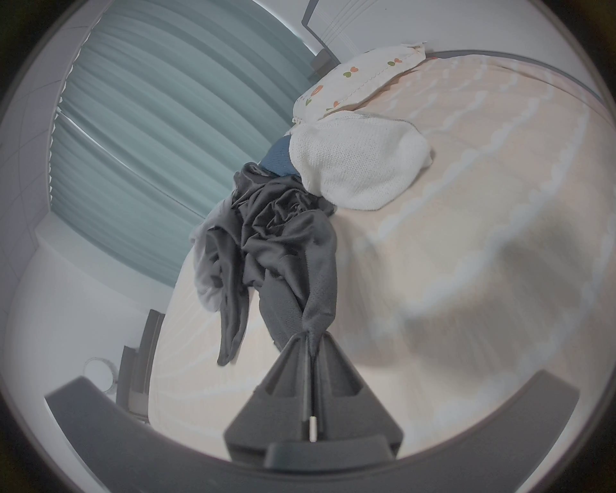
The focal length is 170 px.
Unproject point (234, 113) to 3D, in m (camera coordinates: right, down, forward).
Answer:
(-0.549, -0.994, 0.971)

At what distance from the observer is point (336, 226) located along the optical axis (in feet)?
0.646

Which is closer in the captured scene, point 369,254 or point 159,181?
point 369,254

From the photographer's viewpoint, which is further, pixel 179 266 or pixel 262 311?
pixel 179 266

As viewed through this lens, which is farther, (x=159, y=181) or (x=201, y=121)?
(x=159, y=181)

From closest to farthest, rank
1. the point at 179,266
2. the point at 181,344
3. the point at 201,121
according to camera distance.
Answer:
the point at 181,344 < the point at 201,121 < the point at 179,266

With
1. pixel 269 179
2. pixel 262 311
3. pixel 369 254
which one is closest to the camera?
pixel 369 254

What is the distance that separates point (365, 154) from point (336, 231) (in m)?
0.090

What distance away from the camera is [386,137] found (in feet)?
0.454

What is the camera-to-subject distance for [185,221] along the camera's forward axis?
4.954 feet

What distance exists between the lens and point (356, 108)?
343 millimetres

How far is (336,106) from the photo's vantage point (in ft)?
1.140

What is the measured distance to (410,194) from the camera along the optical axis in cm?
14.4

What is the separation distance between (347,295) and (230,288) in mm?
182

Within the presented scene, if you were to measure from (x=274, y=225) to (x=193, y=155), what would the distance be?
1.448m

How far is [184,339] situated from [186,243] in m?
1.685

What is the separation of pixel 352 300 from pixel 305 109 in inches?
21.04

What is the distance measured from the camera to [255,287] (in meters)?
0.238

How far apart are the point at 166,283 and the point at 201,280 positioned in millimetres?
2821

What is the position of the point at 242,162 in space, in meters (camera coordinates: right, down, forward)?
(-0.541, -0.707, 1.245)

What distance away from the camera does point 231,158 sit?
1207mm

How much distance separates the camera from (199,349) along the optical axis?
0.992 feet

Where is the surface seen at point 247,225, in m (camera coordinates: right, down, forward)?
(-0.092, -0.033, 0.247)
